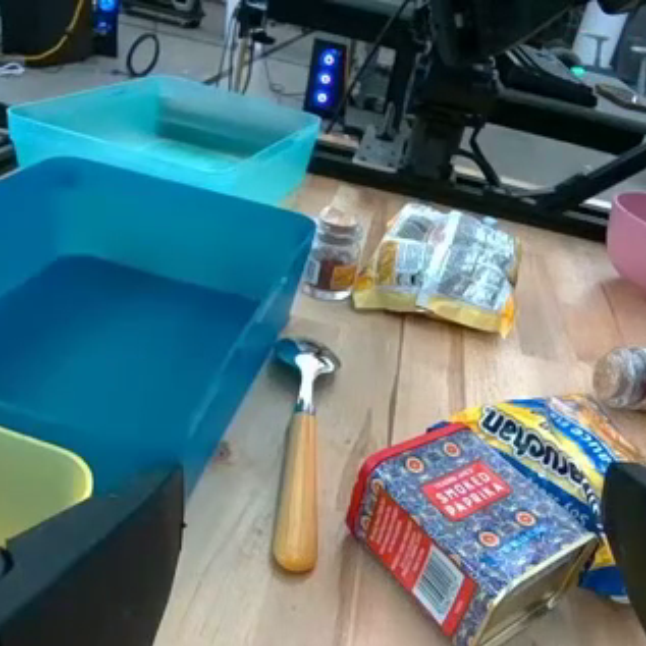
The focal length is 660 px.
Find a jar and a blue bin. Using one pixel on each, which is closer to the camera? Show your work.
Jar: at (644, 378), depth ≈ 42.0 cm
Blue bin: at (164, 125), depth ≈ 72.8 cm
Compare the depths: 42.0 < 72.8
Answer: jar
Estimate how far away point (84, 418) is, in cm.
33.1
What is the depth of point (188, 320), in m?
0.425
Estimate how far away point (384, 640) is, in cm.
25.9
